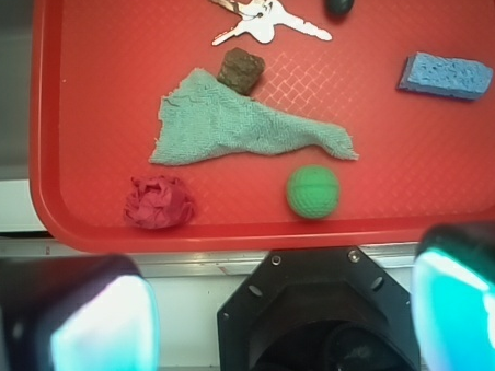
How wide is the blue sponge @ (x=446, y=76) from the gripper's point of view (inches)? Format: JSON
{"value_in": 1.4}

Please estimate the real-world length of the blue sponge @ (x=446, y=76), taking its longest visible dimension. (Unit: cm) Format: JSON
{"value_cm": 8.0}

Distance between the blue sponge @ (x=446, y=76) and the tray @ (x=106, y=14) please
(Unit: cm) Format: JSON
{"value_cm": 32.0}

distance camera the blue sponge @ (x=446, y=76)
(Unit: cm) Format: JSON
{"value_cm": 31.9}

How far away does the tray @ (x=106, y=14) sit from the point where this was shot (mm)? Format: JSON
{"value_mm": 334}

